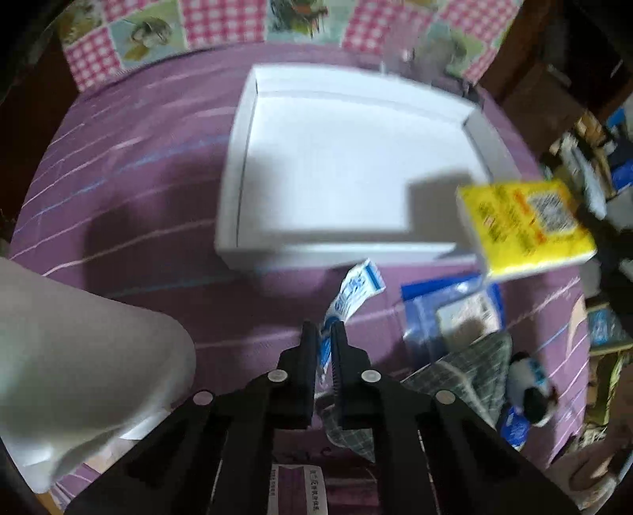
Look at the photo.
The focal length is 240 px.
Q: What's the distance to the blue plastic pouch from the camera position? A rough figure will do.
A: About 151 millimeters from the camera.
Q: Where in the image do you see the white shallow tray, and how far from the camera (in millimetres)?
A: (233,166), 141 millimeters
